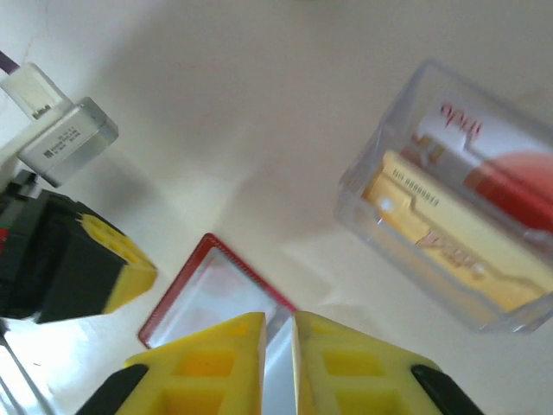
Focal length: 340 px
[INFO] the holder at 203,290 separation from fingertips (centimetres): 15.5
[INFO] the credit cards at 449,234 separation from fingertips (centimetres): 10.8
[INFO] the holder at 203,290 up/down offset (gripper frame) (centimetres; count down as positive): 8.6
